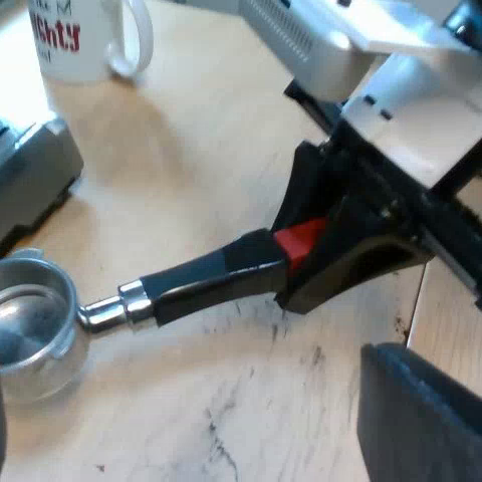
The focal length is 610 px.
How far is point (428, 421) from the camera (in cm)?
9.5
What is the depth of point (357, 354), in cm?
34.6
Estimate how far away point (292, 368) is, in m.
0.34
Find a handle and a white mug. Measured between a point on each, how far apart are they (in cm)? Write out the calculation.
Handle: pixel (248, 266), depth ≈ 29.0 cm
White mug: pixel (78, 35), depth ≈ 50.9 cm
Gap in the image plane ≈ 21.9 cm
Depth gap = 50.9 - 29.0 = 21.9 cm
Distance = √(gap in the image plane² + depth gap²) = √(21.9² + 21.9²) = 31.0 cm
